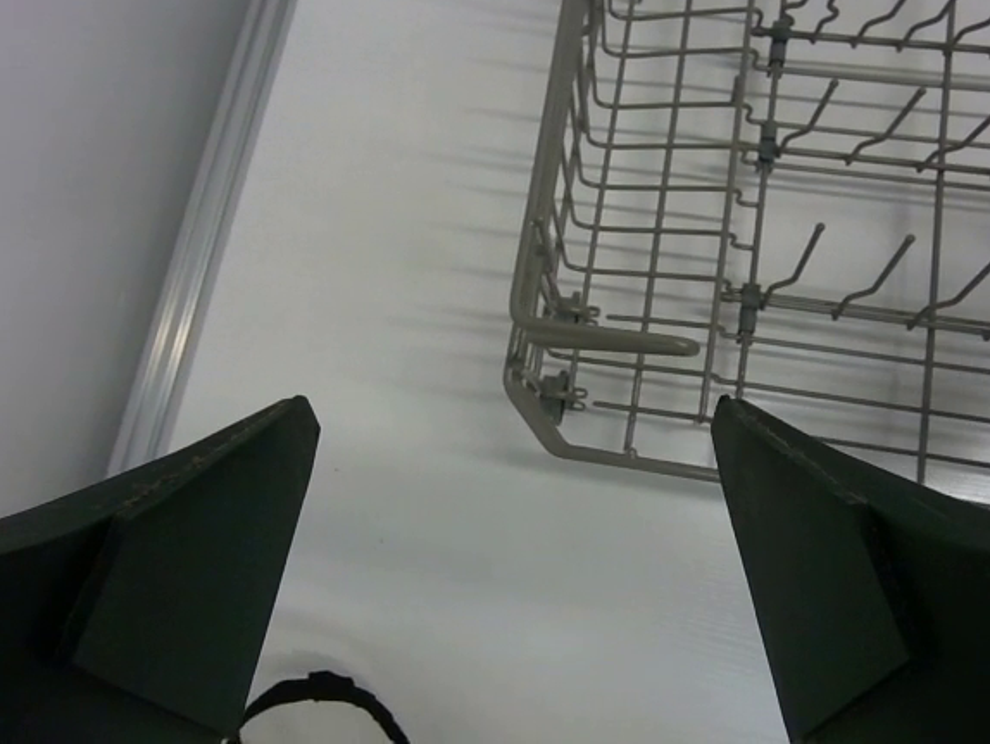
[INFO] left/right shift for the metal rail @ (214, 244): 24.0 cm to the left
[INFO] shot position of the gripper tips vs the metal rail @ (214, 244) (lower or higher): lower
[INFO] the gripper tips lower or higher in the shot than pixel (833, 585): higher
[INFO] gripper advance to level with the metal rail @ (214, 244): 30.1 cm
